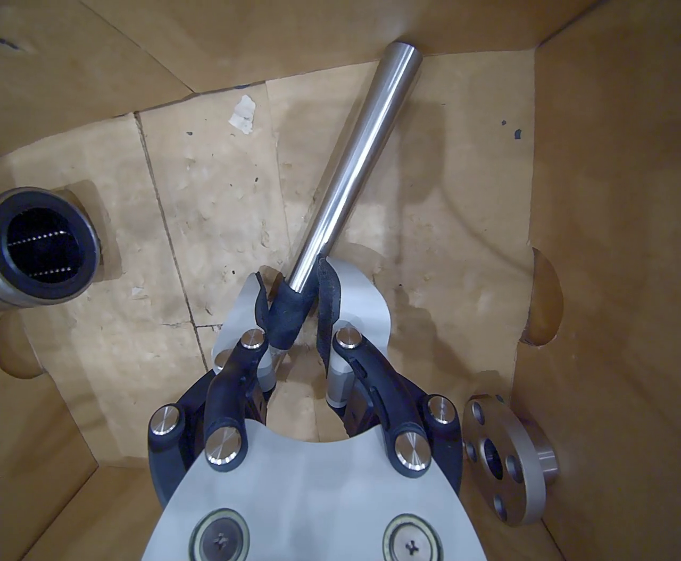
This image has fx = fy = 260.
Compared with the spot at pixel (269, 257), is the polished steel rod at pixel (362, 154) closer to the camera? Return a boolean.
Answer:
true
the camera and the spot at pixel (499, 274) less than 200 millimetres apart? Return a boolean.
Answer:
false
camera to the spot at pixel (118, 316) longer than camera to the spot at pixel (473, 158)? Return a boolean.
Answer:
true
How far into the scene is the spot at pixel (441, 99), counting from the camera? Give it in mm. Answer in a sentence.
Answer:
It's 361 millimetres away.
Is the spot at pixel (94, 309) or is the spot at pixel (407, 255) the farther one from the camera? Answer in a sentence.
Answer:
The spot at pixel (94, 309) sits farther back.
